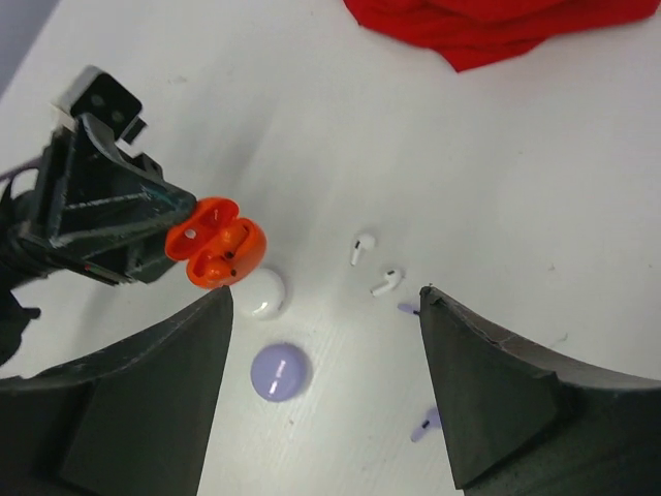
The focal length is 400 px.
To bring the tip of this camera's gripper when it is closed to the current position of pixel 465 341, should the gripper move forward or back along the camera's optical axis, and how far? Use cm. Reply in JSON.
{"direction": "back", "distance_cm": 4.9}

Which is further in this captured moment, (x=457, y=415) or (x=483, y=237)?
(x=483, y=237)

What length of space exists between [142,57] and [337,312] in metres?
0.409

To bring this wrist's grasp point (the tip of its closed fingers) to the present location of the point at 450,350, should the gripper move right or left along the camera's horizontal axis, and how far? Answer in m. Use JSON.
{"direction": "right", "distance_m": 0.035}

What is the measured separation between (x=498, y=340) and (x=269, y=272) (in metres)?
0.299

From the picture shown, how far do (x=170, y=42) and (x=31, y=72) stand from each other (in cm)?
21.6

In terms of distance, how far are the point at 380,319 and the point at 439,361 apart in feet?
0.764

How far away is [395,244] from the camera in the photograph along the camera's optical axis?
369 millimetres

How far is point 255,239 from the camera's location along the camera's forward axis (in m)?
0.222

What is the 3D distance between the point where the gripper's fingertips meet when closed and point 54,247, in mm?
164

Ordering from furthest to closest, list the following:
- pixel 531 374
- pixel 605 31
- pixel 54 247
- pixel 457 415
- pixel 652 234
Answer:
1. pixel 605 31
2. pixel 652 234
3. pixel 54 247
4. pixel 457 415
5. pixel 531 374

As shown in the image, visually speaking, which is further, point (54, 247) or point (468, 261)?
point (468, 261)

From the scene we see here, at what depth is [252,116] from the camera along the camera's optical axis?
17.34 inches

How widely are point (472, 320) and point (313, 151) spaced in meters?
0.332

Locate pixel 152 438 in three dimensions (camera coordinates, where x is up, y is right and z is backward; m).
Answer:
(-0.039, -0.037, -0.082)

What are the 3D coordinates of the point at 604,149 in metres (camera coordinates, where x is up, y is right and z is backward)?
(0.086, 0.237, -0.344)

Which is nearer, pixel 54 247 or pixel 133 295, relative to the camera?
pixel 54 247

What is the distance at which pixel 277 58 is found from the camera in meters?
0.451

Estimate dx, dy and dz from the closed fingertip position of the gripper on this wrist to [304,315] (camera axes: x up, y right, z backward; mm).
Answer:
(-44, -22, -223)

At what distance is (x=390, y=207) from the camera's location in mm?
378

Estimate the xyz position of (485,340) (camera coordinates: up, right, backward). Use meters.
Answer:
(-0.021, 0.036, -0.093)

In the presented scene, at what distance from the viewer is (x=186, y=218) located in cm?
21.5

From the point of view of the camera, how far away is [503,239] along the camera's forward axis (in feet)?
1.138

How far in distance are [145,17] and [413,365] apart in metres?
0.537

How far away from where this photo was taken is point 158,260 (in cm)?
24.8

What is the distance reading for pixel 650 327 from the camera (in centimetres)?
30.6

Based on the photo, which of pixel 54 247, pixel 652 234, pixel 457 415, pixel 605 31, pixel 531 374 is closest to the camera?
pixel 531 374
